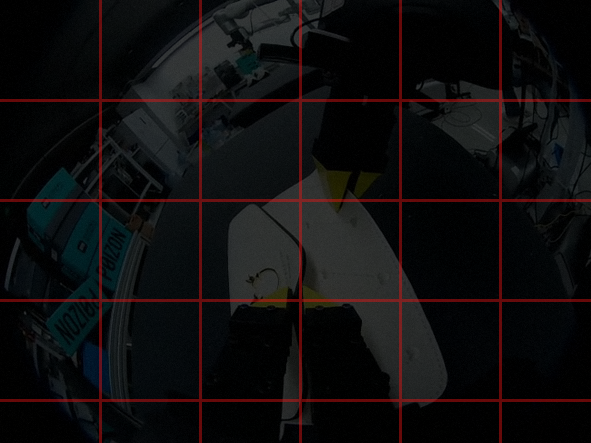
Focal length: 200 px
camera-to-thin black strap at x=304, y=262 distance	12.7 cm
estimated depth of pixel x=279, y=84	85.1 cm
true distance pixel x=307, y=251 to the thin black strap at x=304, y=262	1.4 cm
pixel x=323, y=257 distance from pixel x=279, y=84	103.9 cm
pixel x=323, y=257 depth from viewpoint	13.0 cm
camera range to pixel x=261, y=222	17.1 cm
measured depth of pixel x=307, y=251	14.0 cm
